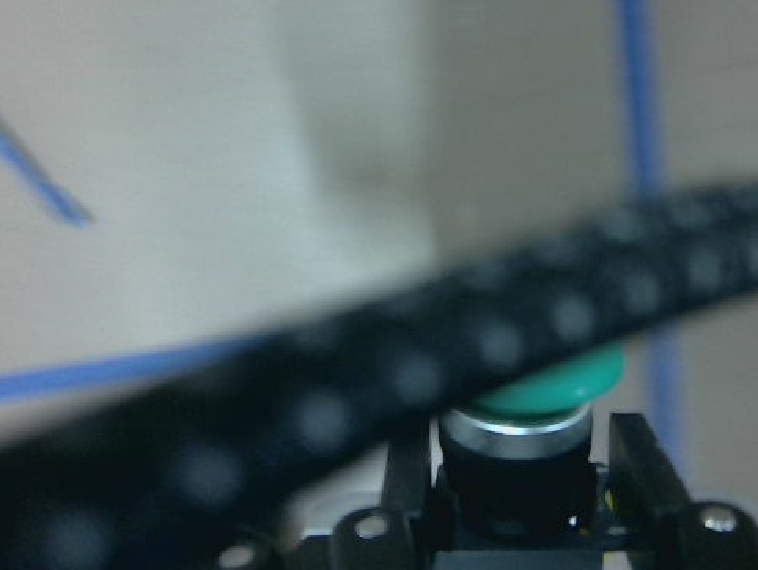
Checking: how far is the green button from my camera right now, in mm? A rough figure will do. Digits only. 124
Let me know the length of the green button. [mm] A rough figure will do. Digits only. 24
